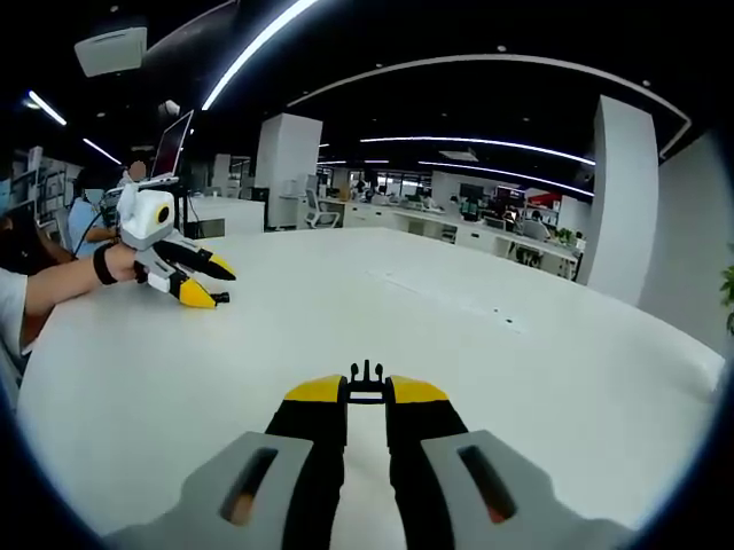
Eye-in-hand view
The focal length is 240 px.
[request] what is distance between the white table at [516, 378] and the surface at [276, 222]
Give it in m.
[reply] 4.46
[request] How far off is the surface at [276, 222] from whoever took this picture (m)?
[reply] 4.14
[request] Give me the depth of the white table at [516, 378]. Give it in m.
[reply] 0.19
[request] I need to know: is the surface at [229, 335] over 0.5 meters from the camera?
[reply] no
[request] So which is further, the surface at [287, 213] or the surface at [431, 272]?
[reply] surface at [287, 213]
[request] Depth ordering question: the surface at [395, 234] in front of the surface at [473, 187] relative to the camera?
[reply] yes
[request] What is the distance between the camera and the surface at [202, 212] (m)?
[reply] 1.54
